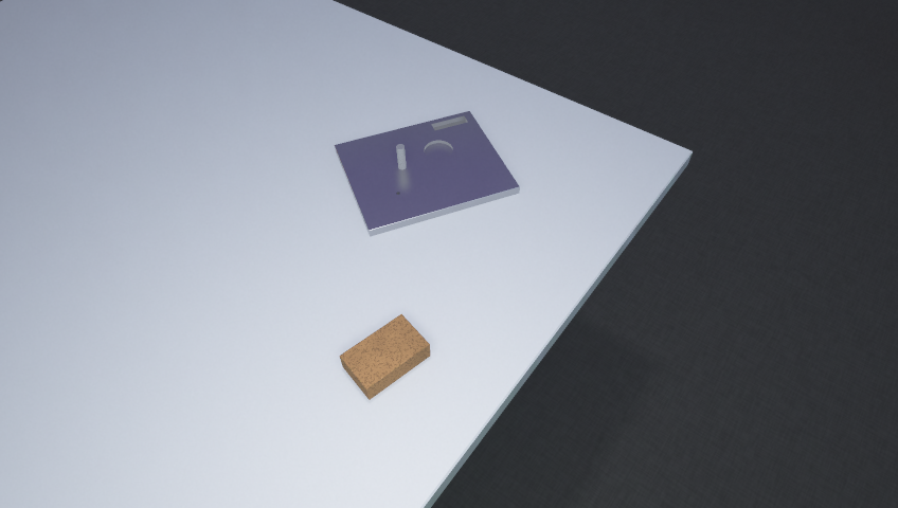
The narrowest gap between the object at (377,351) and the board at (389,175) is 14.2 cm.
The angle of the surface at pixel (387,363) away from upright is 90°.
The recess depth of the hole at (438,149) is 0.5 cm.
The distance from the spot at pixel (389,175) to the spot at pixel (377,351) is 28.1 cm.
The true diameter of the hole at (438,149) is 4.1 cm.
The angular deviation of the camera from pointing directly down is 39°.
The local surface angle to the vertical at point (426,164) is 89°.
